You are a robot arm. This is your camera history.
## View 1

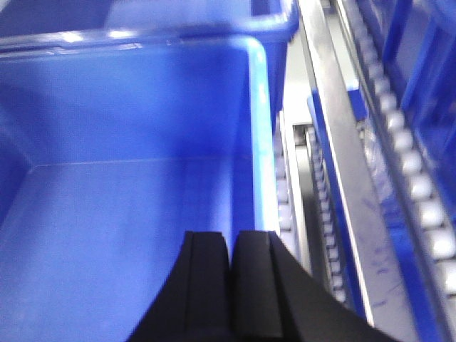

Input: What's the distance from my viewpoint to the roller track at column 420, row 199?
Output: 0.404 metres
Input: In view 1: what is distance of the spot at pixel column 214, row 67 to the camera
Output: 0.366 metres
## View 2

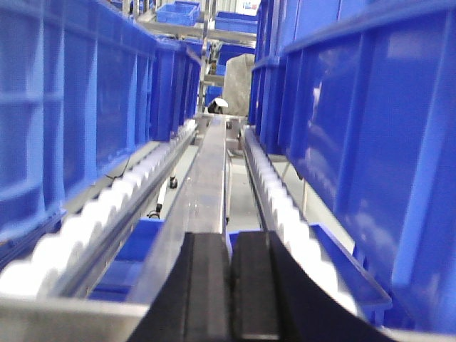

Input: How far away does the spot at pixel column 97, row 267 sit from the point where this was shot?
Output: 0.263 metres
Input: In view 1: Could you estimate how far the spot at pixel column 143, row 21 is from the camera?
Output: 0.699 metres
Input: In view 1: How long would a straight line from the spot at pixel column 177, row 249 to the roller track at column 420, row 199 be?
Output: 0.281 metres
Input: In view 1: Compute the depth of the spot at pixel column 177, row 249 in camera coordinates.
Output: 0.402 metres
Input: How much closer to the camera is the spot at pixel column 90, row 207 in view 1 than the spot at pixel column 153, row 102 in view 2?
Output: 0.167 metres
